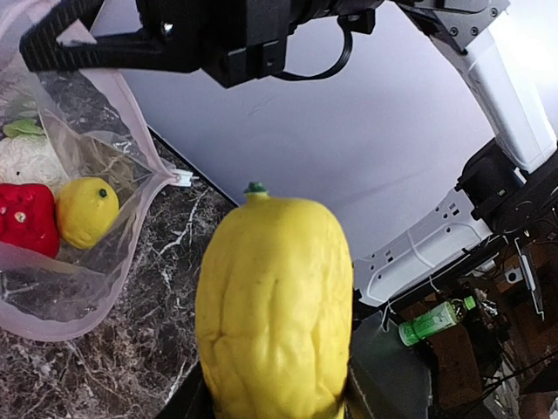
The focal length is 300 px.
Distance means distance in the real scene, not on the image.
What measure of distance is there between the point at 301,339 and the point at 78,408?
0.984ft

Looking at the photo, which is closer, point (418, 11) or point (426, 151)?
point (418, 11)

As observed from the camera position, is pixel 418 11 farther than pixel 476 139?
No

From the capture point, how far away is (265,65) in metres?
0.11

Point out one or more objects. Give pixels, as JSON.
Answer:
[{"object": "zipper", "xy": [132, 119]}]

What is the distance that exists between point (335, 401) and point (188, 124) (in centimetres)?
60.8

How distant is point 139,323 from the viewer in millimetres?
317

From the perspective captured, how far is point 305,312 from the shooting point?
0.204 ft

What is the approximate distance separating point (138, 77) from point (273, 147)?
336 mm

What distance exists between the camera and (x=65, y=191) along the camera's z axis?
0.692 ft

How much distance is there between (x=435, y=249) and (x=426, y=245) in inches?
0.47

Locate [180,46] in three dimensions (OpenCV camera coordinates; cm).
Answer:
(-3.9, -7.0, 11.1)

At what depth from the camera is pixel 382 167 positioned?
1.809 ft

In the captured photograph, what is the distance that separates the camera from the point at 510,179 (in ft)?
0.84

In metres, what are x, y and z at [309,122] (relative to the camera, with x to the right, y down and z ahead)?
(0.072, -0.164, 0.542)

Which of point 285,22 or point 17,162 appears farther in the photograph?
point 17,162

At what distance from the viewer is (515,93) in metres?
0.17

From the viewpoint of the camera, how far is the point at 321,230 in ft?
0.23
